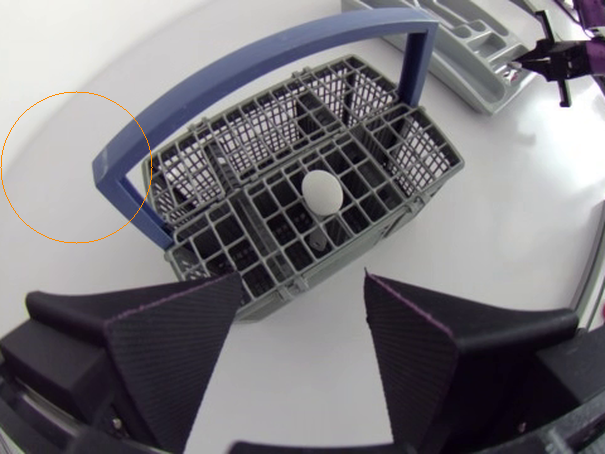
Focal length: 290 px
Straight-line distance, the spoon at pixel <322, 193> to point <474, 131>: 308mm.
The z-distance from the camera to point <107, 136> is 369mm.
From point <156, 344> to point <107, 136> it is 454mm.
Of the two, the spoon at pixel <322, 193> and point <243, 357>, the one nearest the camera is the spoon at pixel <322, 193>.
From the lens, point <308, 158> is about 197mm away.
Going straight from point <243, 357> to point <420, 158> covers 248mm.
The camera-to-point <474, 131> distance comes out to 335mm.
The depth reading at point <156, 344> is 57mm.
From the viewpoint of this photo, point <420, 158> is 200mm away.
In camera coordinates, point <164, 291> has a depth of 68mm.
